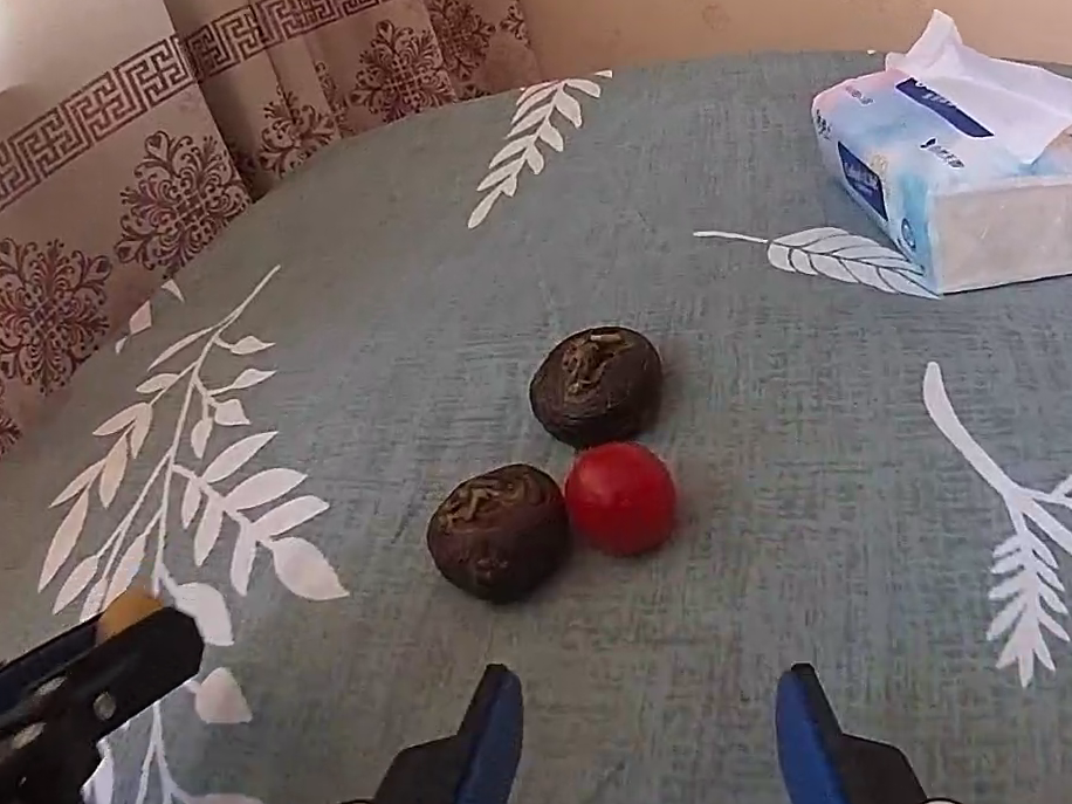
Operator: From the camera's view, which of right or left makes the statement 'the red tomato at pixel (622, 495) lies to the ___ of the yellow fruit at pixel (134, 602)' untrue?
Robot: left
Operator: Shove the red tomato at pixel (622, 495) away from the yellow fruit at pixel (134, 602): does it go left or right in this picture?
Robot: right
